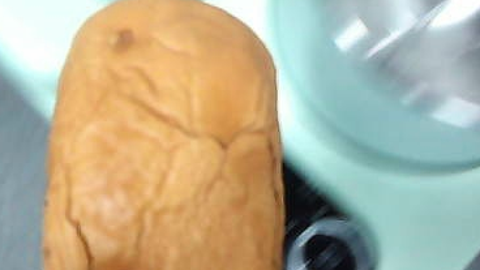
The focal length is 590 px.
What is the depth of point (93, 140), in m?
0.107
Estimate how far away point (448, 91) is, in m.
0.200
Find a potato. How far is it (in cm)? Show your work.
Pixel: (162, 218)
Edges: (43, 224), (283, 224)
Size in the image = 283 - 43 = 240 px
Actual size ≈ 4.4 cm
Depth = focal length * actual size / size in the image = 590 * 4.4 / 240 = 10.8 cm
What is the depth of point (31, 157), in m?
0.349
